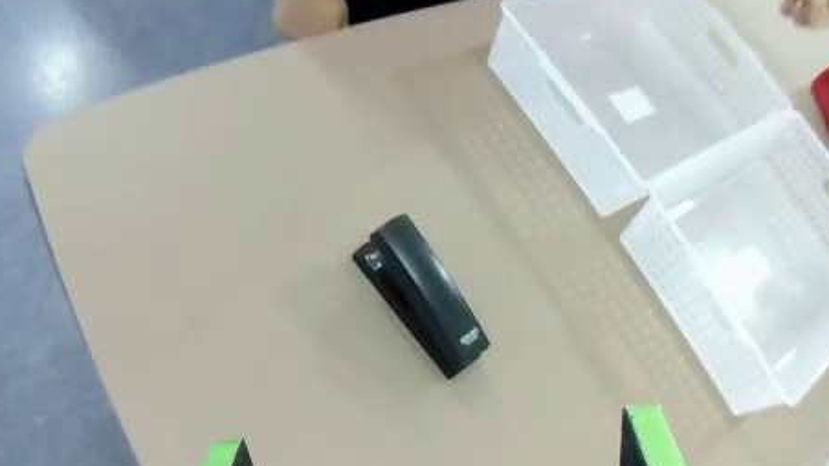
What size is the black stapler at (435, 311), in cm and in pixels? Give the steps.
Actual size: about 11.0 cm
Endpoints: (376, 232), (472, 360)
Size in the image = sqrt((472 - 376)^2 + (360 - 232)^2) = 160 px
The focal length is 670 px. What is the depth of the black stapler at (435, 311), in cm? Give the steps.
Distance from the camera = focal length * actual size / size in the image = 670 * 11.0 / 160 = 46.1 cm
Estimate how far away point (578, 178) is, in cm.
58.7
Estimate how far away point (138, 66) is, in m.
1.634
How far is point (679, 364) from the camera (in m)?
0.532
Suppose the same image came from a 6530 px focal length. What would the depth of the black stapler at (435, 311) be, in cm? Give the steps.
Distance from the camera = focal length * actual size / size in the image = 6530 * 11.0 / 160 = 448.9 cm
